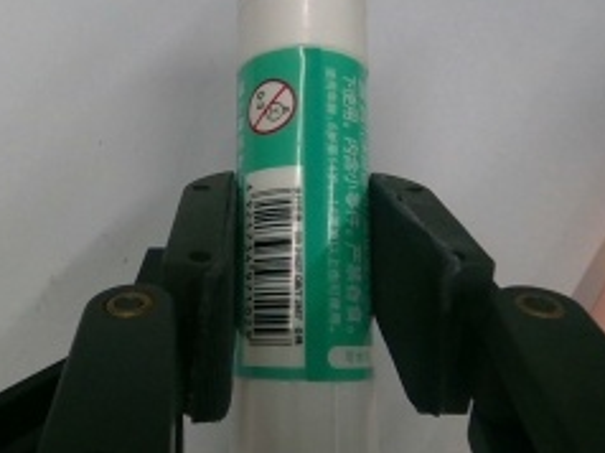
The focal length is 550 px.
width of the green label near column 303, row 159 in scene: 2.0 centimetres
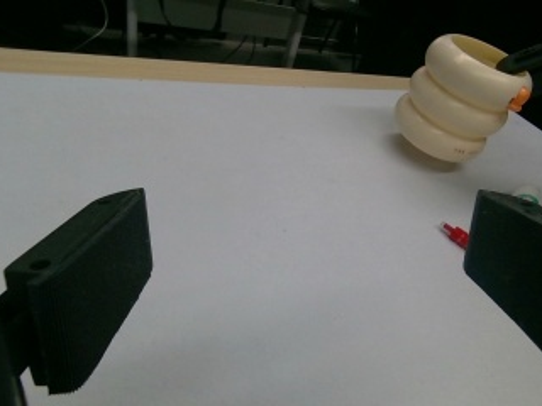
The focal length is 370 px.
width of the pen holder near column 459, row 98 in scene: 10.5 centimetres
